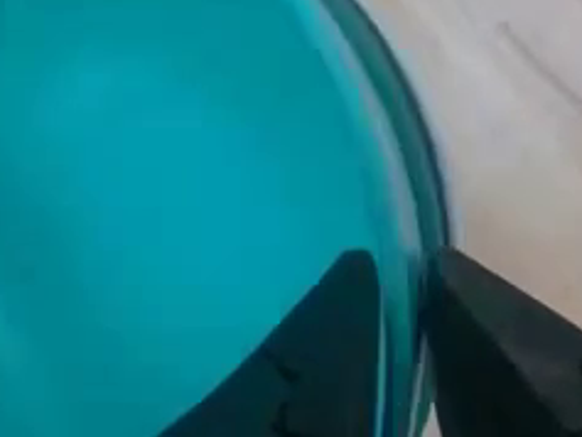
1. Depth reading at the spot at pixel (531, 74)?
about 236 millimeters
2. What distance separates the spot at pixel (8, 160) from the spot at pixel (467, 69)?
about 139 millimeters
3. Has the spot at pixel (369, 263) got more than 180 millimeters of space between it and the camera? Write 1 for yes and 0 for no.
0
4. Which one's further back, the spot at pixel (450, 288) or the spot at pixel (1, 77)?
the spot at pixel (1, 77)
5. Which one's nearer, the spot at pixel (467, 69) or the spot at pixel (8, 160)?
the spot at pixel (8, 160)
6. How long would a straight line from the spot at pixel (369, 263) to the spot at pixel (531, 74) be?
about 158 millimeters
